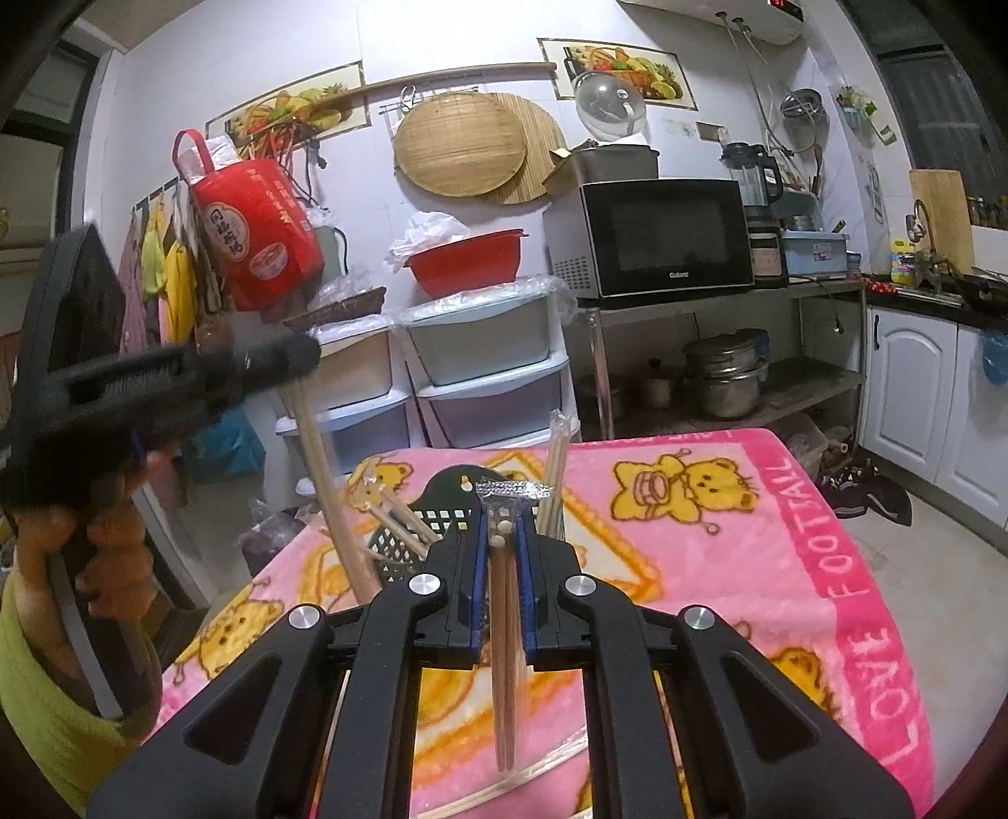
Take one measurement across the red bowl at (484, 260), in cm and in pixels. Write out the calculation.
Real size ~ 24.3 cm
Opposite edges: (414, 276), (520, 253)
Size in pixels = sqrt((520 - 414)**2 + (276 - 253)**2) = 108 px
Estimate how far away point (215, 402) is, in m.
0.118
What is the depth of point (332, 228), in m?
0.949
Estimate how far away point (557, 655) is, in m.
0.066
